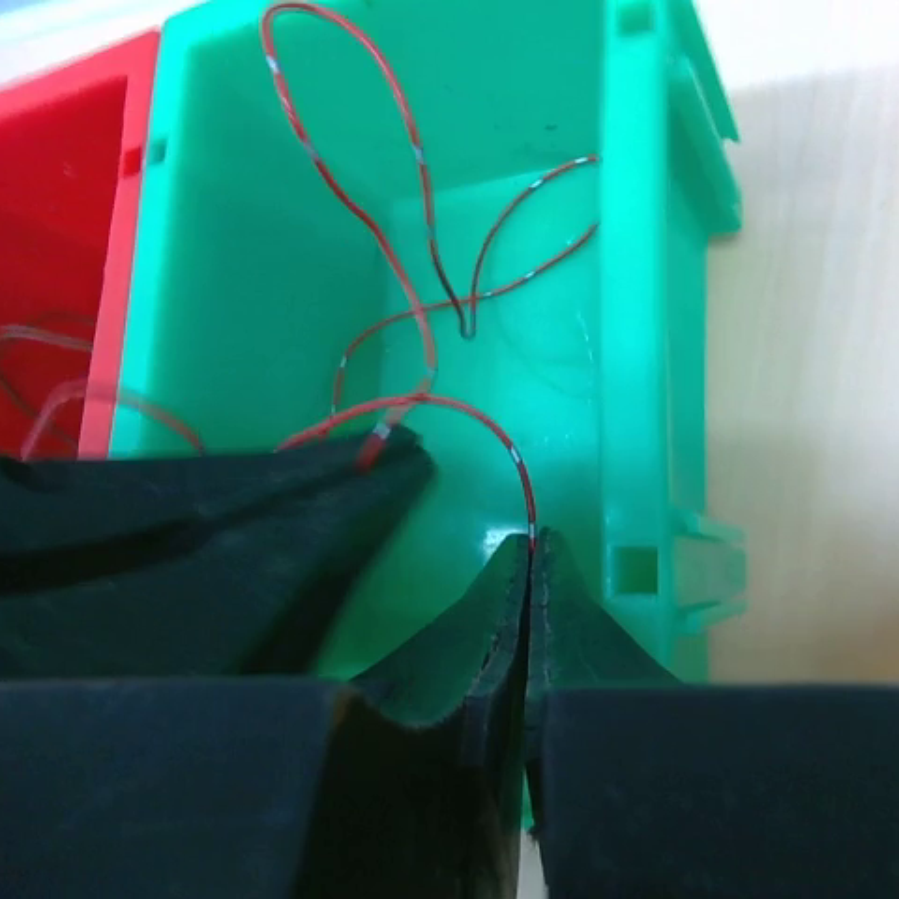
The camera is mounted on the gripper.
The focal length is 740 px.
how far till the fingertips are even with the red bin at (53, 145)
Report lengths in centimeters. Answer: Around 11 centimeters
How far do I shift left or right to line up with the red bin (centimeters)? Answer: Left 13 centimeters
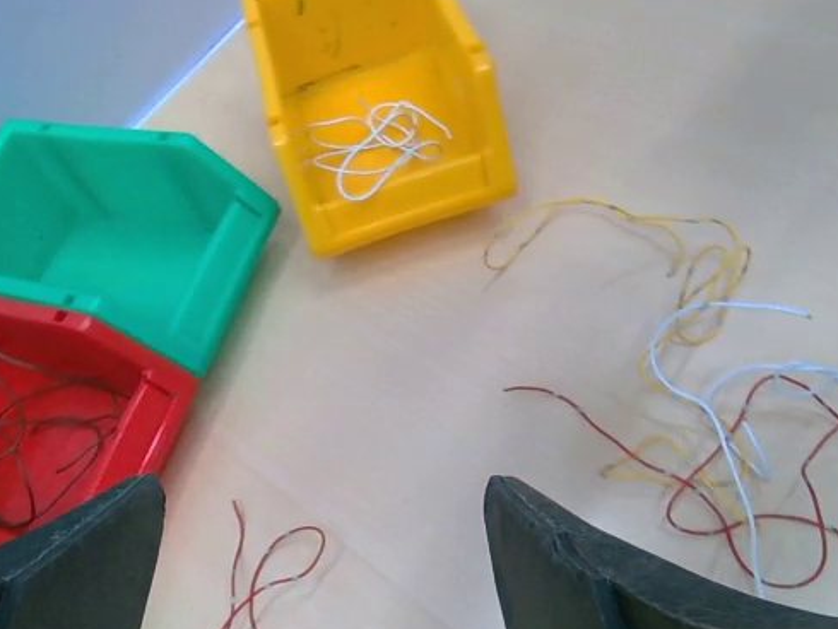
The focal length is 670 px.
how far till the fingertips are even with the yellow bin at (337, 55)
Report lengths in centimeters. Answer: Around 39 centimeters
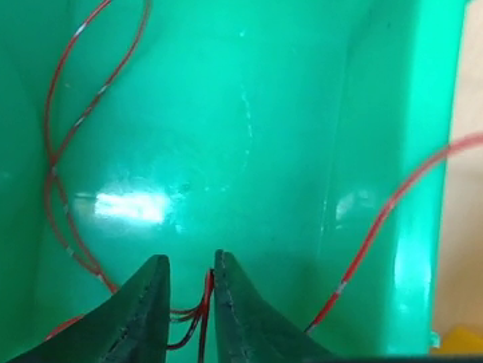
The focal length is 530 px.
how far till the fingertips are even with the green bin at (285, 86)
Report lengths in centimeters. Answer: Around 6 centimeters
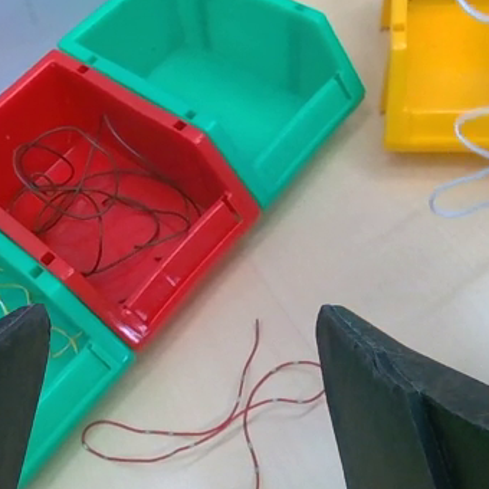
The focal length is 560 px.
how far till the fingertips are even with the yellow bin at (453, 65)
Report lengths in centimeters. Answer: Around 30 centimeters
